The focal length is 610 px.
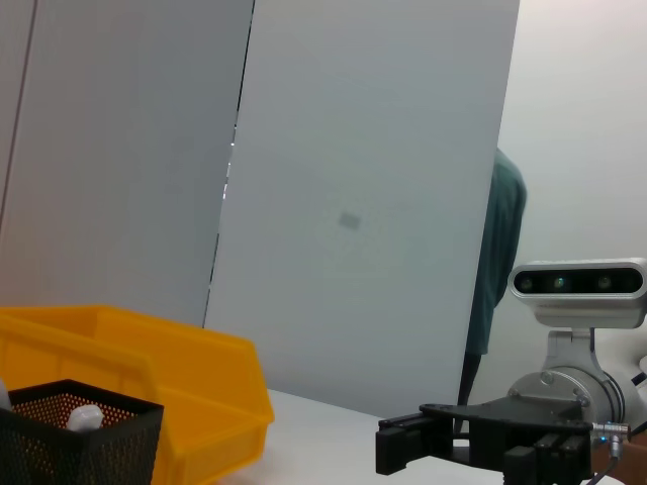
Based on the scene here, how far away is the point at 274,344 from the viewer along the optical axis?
951mm

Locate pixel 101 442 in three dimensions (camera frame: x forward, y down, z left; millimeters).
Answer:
(305, 97, 106)

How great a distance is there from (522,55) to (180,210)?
2235mm

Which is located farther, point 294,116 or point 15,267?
point 294,116

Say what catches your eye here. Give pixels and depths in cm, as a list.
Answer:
- pen holder [76,440]: 29.4 cm

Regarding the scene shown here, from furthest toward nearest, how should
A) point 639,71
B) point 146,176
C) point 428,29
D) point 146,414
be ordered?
point 639,71
point 428,29
point 146,176
point 146,414

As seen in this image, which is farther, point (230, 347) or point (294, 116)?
point (294, 116)

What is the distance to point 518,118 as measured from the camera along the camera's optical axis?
8.656 feet

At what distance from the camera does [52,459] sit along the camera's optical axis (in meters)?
0.298

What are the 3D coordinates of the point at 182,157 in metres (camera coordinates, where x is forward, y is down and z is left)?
(0.824, -0.119, 0.179)

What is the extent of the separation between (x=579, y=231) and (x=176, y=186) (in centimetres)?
218.1

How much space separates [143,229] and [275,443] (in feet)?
1.012

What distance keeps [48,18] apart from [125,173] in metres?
0.190

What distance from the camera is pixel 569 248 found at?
2.589 metres

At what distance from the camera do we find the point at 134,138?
72.4 cm

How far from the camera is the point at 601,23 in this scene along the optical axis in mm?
2638

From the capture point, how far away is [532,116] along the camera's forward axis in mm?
2635

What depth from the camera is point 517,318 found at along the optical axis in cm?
263.0
